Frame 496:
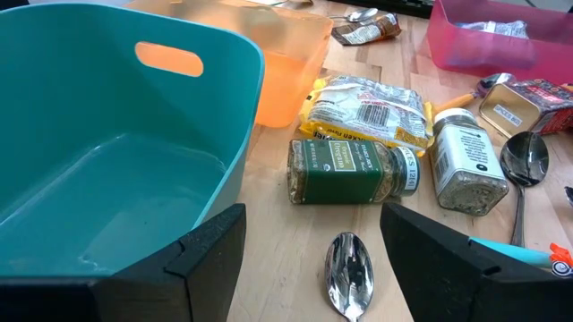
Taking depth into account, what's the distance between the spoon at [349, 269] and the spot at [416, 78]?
13.7 inches
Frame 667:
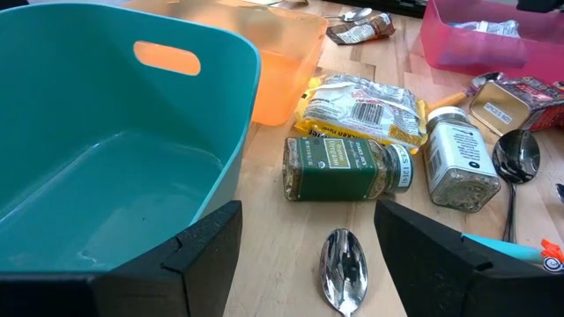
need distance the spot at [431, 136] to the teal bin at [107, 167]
12.4 inches
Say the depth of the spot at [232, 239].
3.5 inches
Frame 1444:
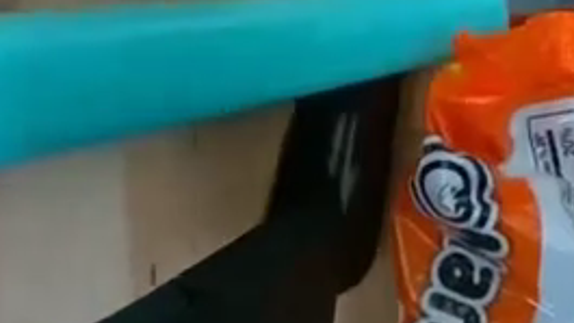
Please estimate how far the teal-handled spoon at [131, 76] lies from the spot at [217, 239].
1.3 inches
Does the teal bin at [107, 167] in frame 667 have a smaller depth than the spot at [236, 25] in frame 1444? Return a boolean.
False
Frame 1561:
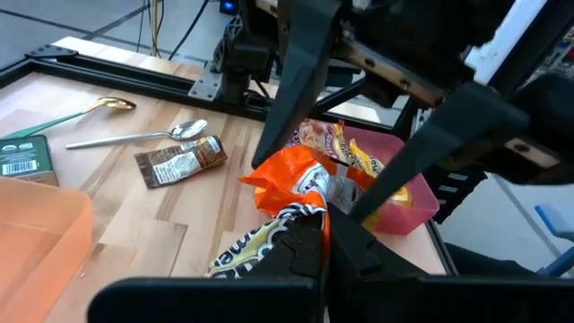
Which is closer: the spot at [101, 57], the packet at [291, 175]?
The packet at [291, 175]
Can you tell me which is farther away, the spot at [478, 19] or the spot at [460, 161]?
The spot at [460, 161]
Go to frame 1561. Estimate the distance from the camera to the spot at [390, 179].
4.8 inches
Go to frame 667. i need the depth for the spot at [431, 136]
11.4 inches
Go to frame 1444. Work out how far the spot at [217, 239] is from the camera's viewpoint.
4.4 inches
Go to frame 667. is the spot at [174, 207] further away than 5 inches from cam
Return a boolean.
True
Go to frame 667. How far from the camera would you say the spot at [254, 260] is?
8.4 inches
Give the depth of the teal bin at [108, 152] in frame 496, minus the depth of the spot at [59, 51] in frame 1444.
7.3 inches
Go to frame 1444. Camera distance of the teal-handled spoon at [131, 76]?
3.5 inches
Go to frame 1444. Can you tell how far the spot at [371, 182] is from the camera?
4.3 inches
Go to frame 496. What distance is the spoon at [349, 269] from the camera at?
7.9 inches
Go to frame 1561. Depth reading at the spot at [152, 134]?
18.8 inches
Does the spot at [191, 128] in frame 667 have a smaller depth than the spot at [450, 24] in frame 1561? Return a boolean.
False
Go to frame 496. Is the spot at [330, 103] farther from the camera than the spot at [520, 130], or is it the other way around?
The spot at [520, 130]
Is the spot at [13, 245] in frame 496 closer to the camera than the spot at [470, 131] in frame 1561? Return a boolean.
False
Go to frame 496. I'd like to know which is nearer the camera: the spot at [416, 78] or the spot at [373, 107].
The spot at [373, 107]
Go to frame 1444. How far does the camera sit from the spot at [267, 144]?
4.2 inches
